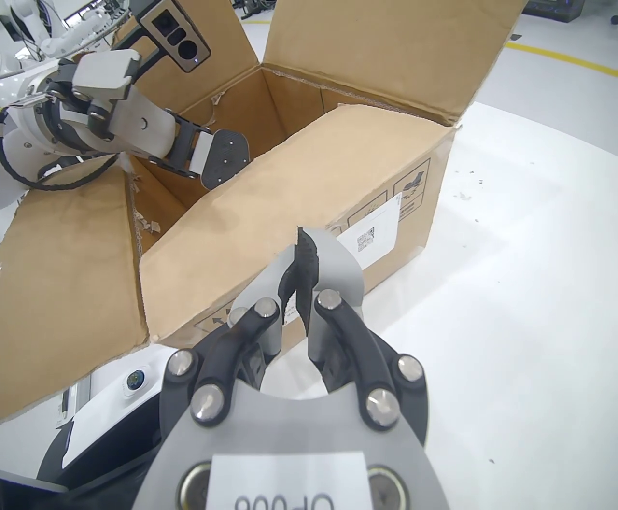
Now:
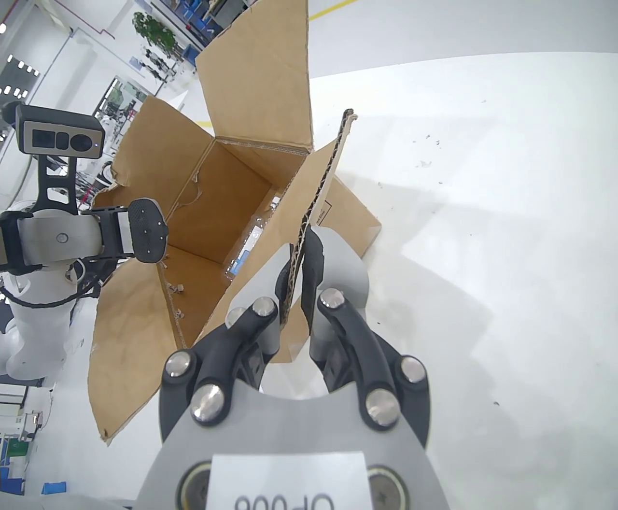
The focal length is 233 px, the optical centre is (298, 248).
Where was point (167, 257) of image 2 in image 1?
[140, 180]
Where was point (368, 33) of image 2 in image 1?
hidden
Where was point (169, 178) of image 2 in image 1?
[184, 84]
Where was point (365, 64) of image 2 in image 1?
hidden
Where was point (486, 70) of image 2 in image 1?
[540, 139]
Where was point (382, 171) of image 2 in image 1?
hidden
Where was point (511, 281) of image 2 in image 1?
[528, 338]
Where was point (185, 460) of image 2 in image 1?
on the gripper
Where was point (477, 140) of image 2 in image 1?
[520, 195]
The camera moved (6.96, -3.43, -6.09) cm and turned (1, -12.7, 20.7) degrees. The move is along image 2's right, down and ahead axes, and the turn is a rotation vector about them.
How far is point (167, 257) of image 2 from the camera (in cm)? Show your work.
Match in image 1: (140, 180)
Lens distortion: small
Corrected for the turn = (140, 180) rotated by (-1, 12.7, -20.7) degrees = (195, 236)
Shift in x = 195 - 167 = 28 px
Pixels from centre = 195 - 298 = -103 px
Depth = (focal length * move right - pixels from centre * move ahead) / shift = (233 * 6.96 - (-103) * (-6.09)) / 28 = (1621.68 - 627.27) / 28 = 994.41 / 28 = 35.5 cm
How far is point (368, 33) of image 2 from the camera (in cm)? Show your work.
Match in image 1: hidden, so can't triangulate
Estimated depth ≈ 158.5 cm
